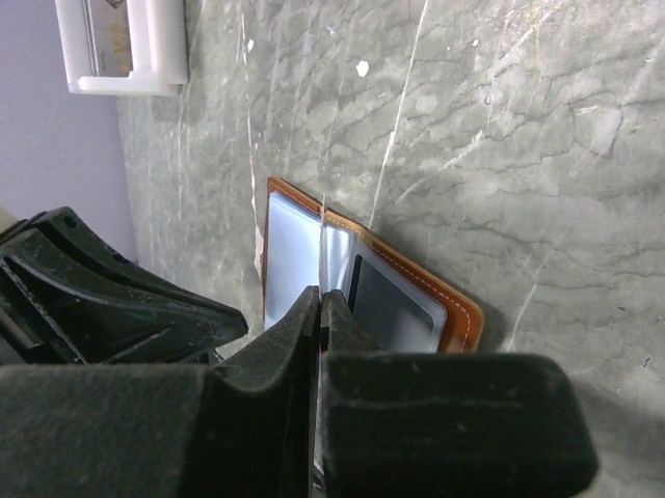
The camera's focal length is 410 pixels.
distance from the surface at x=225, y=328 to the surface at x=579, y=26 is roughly 21.2cm
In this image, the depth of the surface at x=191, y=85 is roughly 34.5cm.
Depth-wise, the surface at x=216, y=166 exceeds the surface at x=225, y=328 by 8.8cm.
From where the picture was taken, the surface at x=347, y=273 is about 18.3cm away.
